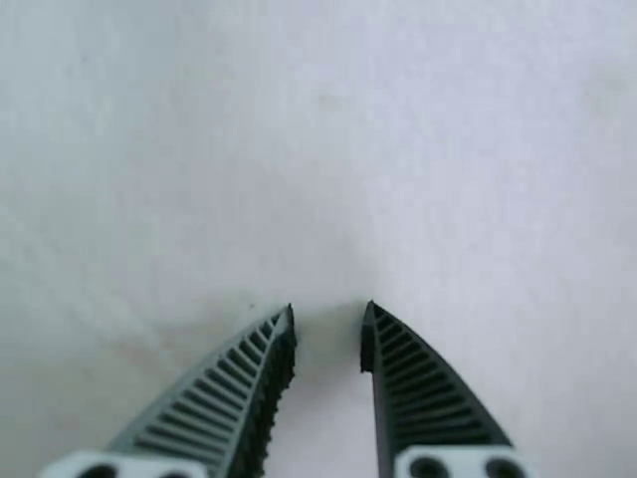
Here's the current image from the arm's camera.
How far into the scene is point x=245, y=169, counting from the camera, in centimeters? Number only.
14.1

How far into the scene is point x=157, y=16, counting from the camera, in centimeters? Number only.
13.6

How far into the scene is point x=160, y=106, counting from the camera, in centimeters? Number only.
13.9

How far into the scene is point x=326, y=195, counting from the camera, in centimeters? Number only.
14.3

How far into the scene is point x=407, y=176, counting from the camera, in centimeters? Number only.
14.4

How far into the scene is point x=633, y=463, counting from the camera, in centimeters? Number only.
15.6

